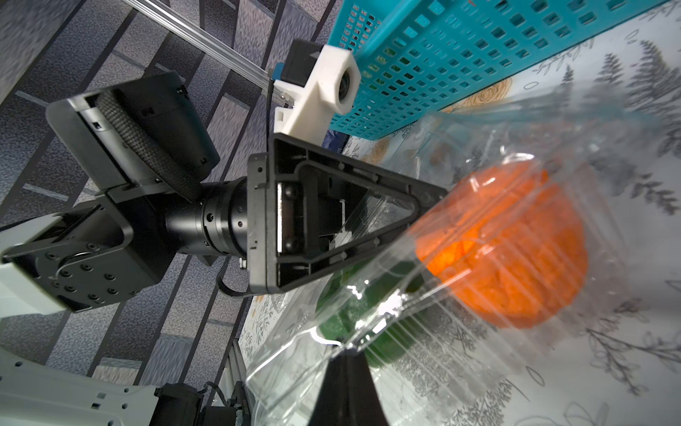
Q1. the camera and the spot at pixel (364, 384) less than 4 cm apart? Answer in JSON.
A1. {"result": false}

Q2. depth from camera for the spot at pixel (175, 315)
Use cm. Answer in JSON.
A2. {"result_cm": 62.2}

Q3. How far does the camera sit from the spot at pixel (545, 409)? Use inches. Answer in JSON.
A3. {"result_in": 4.2}

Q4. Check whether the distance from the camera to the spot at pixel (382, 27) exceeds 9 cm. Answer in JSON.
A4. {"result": true}

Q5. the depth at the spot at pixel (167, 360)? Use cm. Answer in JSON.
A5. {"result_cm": 60.9}

